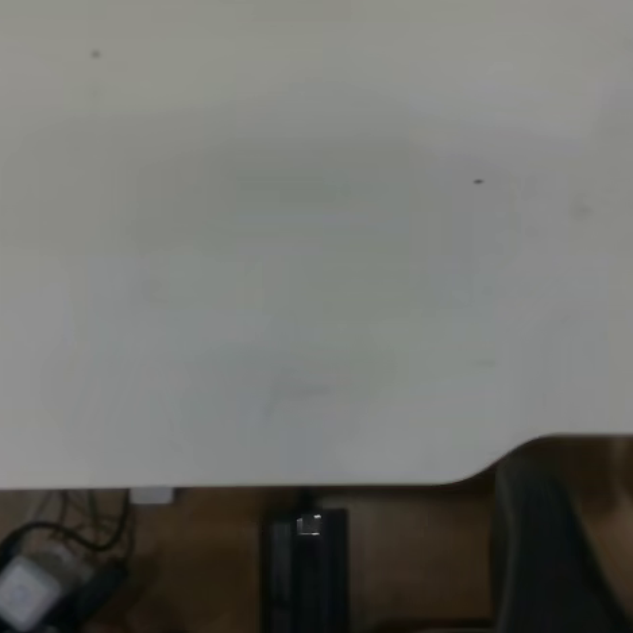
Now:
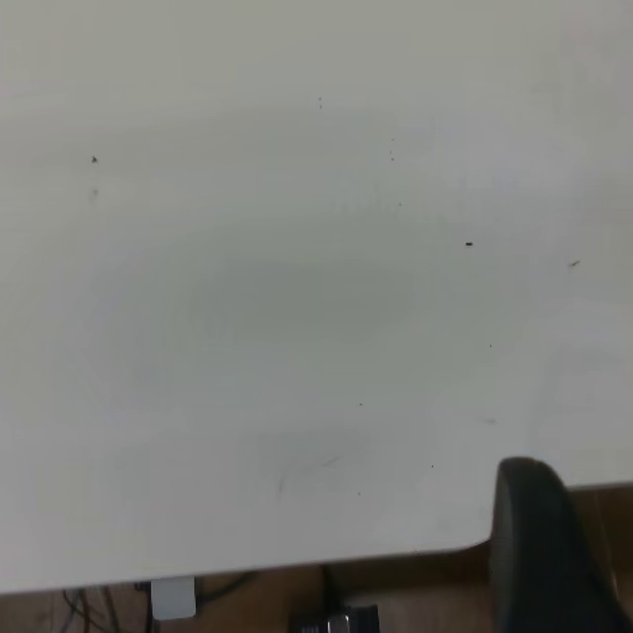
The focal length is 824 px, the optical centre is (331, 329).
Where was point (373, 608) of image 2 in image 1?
[343, 510]
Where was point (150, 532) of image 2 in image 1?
[139, 442]
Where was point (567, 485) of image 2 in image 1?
[552, 431]
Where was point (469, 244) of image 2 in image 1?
[477, 182]
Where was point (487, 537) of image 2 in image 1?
[472, 475]
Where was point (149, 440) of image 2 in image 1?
[143, 352]
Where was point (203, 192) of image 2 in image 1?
[213, 99]
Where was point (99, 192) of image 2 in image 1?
[105, 88]
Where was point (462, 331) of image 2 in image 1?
[466, 269]
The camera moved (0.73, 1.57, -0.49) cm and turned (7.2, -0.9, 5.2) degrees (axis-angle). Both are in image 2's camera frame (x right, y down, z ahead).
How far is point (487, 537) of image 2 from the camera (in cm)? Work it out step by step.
In image 1: (472, 475)
Lens distortion: small
Without the rotation = (472, 475) rotated by (-7.2, 0.9, -5.2) degrees = (508, 571)
Disparity in y = 571 - 537 = 34 px
Pixels from centre = 571 - 329 = 242 px
Depth = (focal length * move down - pixels from centre * move ahead) / disparity = (824 * 1.57 - 242 * (-0.49)) / 34 = (1293.68 - (-118.58)) / 34 = 1412.26 / 34 = 41.5 cm
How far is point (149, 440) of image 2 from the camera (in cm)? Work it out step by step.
In image 1: (143, 352)
Lens distortion: small
Without the rotation = (143, 352) rotated by (-7.2, 0.9, -5.2) degrees = (162, 473)
Disparity in y = 473 - 440 = 33 px
Pixels from centre = 473 - 329 = 144 px
Depth = (focal length * move down - pixels from centre * move ahead) / disparity = (824 * 1.57 - 144 * (-0.49)) / 33 = (1293.68 - (-70.56)) / 33 = 1364.24 / 33 = 41.3 cm
